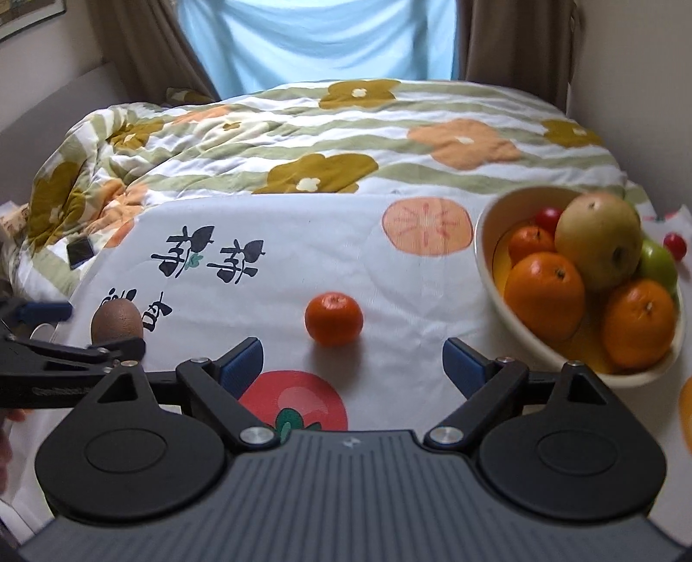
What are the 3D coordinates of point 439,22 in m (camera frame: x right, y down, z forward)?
(0.406, -1.107, 1.108)

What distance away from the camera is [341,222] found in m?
0.295

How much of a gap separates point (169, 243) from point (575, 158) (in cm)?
89.3

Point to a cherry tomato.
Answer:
(675, 246)

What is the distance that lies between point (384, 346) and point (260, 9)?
1.597 m

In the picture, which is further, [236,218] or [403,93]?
[403,93]

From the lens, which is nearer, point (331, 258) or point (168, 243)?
point (331, 258)

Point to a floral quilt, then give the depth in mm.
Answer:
[302, 143], 825 mm

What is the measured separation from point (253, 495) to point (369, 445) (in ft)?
0.079

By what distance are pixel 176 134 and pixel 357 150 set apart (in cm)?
67.4

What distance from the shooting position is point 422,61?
1.263 metres

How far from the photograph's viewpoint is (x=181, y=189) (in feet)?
2.500

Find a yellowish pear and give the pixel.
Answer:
[599, 240]

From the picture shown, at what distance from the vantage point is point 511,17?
88.3 cm

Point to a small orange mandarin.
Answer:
(333,319)

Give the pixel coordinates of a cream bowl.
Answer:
[488, 259]

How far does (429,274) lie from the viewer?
0.244m

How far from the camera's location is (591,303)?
0.182 meters

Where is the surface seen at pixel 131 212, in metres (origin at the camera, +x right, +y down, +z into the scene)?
(-0.597, -0.149, 0.727)

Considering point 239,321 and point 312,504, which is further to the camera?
point 239,321

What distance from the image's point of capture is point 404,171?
65.9 cm

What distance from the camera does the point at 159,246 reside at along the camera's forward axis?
301 millimetres
